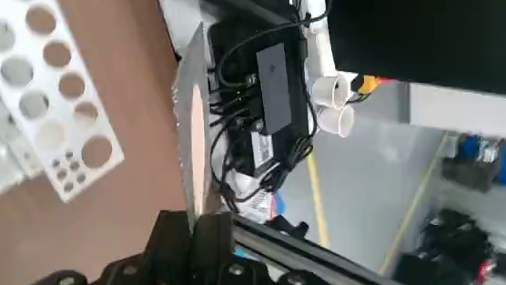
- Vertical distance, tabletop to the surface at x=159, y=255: 29.7 cm
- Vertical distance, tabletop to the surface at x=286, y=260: 16.0 cm
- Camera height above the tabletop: 37.9 cm
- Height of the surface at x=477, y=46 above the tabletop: 31.7 cm
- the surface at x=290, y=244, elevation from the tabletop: 15.3 cm
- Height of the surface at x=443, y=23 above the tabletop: 27.3 cm
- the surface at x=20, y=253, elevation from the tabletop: 0.0 cm
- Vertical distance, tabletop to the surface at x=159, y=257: 29.8 cm
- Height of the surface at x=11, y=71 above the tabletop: 9.3 cm
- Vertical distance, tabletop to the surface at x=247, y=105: 6.1 cm
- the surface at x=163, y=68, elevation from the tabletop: 0.0 cm
